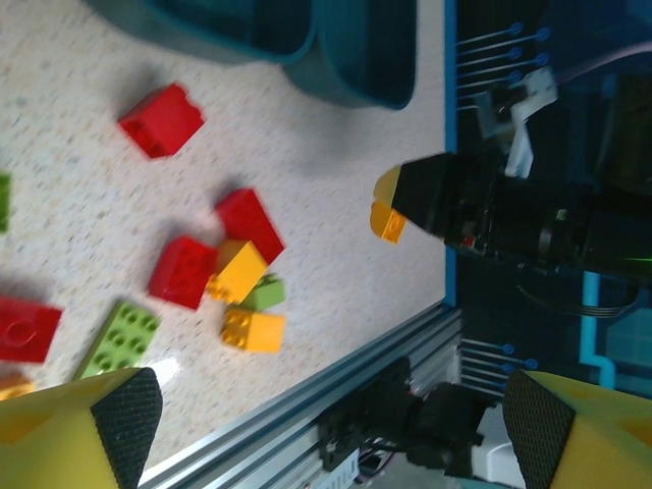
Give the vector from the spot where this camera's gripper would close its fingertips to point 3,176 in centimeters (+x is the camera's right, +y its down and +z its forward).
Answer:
(-16.4, -6.8, 10.5)

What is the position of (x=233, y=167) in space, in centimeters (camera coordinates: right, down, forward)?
(-7.7, -6.4, 33.3)

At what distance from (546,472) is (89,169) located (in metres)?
0.273

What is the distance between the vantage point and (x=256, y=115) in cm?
34.8

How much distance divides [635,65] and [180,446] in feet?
2.366

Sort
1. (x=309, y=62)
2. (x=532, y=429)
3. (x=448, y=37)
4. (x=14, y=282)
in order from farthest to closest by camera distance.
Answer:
(x=448, y=37)
(x=309, y=62)
(x=14, y=282)
(x=532, y=429)

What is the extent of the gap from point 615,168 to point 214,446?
36.9 cm

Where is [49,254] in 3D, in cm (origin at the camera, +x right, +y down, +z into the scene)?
(-16.5, 0.6, 23.4)

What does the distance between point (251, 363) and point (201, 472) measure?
0.099 m

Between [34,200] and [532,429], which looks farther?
[34,200]

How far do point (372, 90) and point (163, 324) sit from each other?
335 millimetres

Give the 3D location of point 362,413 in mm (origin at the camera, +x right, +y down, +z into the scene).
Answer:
(44, 207, 482)

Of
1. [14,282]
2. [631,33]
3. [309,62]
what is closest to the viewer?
[14,282]

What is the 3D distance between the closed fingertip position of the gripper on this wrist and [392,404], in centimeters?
41.7

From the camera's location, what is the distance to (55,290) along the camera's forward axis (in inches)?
9.33

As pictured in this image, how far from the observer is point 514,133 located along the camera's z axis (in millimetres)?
283

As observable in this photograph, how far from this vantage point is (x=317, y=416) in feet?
1.438

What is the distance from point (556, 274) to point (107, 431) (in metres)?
0.702

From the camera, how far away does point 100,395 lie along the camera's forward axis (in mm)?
74

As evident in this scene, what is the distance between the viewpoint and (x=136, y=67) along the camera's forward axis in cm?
26.6

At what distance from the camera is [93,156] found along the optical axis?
0.817 ft

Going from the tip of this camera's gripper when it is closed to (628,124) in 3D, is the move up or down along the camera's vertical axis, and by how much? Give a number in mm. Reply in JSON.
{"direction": "up", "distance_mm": 98}

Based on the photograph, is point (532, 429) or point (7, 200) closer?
point (532, 429)

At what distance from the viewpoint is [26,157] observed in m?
0.222

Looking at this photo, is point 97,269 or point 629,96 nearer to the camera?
point 629,96

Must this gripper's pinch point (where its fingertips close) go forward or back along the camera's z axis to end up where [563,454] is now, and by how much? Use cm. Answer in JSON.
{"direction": "back", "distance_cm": 2.2}

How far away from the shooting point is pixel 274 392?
1.260 feet
